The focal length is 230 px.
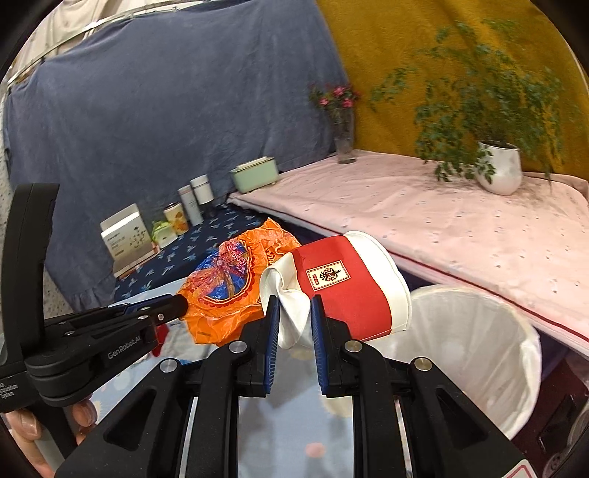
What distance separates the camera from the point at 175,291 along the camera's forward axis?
49.6 centimetres

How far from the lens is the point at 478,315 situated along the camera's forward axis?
0.843 feet

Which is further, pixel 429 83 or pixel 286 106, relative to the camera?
pixel 286 106

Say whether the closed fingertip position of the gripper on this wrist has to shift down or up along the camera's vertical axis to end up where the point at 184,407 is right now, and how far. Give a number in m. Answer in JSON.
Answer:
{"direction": "down", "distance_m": 0.020}

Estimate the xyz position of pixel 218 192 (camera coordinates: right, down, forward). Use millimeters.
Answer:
(-378, -267, 1049)

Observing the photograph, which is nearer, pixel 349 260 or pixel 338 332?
pixel 338 332

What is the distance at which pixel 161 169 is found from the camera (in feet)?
2.79

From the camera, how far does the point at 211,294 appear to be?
0.18 meters

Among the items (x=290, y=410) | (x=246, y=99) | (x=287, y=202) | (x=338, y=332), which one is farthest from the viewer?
(x=246, y=99)

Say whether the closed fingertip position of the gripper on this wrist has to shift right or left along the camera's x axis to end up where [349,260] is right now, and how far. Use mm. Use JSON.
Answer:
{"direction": "right", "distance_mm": 34}

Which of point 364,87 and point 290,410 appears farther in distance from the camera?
point 364,87

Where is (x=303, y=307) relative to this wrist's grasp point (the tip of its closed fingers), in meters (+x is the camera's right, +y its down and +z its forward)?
(0.003, -0.005, -0.013)

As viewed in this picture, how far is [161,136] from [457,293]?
3.683ft

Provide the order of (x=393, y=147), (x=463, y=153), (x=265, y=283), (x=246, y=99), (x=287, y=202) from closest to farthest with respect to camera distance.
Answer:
(x=265, y=283), (x=463, y=153), (x=287, y=202), (x=246, y=99), (x=393, y=147)

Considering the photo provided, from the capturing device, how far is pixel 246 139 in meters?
1.00

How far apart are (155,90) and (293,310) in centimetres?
109.9

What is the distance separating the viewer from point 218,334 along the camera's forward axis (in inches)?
6.14

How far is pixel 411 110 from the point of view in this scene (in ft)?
2.48

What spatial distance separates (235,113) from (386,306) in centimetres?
109.0

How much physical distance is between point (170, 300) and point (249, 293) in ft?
0.21

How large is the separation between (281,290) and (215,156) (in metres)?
1.03

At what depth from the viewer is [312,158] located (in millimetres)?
1211

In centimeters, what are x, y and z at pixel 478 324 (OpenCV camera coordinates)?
(28.7, 12.3, 25.8)

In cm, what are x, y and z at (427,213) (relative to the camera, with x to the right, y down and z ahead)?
(29.6, -7.6, 45.1)

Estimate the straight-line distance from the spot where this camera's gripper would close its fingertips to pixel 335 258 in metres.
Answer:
0.04

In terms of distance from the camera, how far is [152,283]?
0.62m

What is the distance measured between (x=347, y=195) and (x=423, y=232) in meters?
0.32
